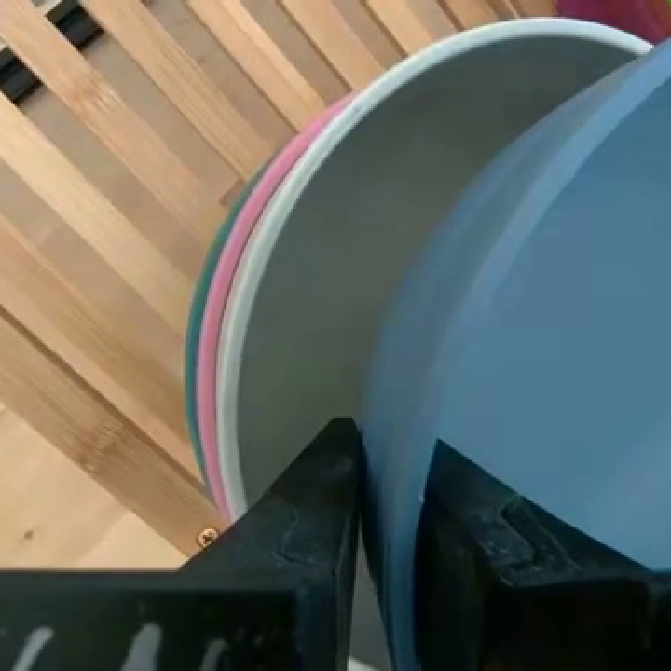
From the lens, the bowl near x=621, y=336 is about 14 centimetres away.
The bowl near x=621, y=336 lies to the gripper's right.
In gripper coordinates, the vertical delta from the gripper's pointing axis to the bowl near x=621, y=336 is 1 centimetre up.
